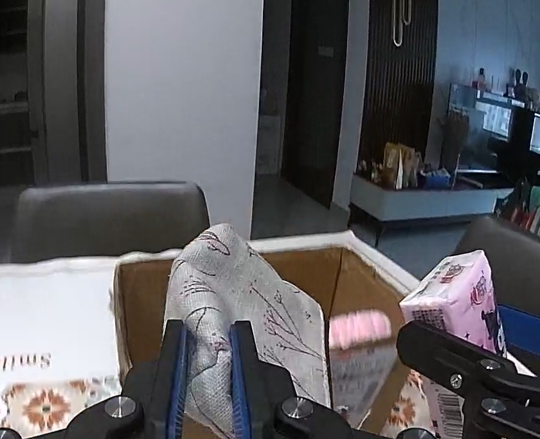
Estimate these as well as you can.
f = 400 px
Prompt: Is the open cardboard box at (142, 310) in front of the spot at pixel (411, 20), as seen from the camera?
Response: Yes

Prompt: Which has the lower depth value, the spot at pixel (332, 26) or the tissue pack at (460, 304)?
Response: The tissue pack at (460, 304)

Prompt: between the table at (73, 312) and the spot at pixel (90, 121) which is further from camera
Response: The spot at pixel (90, 121)

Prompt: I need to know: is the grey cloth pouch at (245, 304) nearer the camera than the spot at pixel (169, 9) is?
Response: Yes

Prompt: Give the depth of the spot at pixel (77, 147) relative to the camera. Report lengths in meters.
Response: Approx. 1.357 meters

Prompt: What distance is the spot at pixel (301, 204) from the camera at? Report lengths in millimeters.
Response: Approx. 3198 millimeters

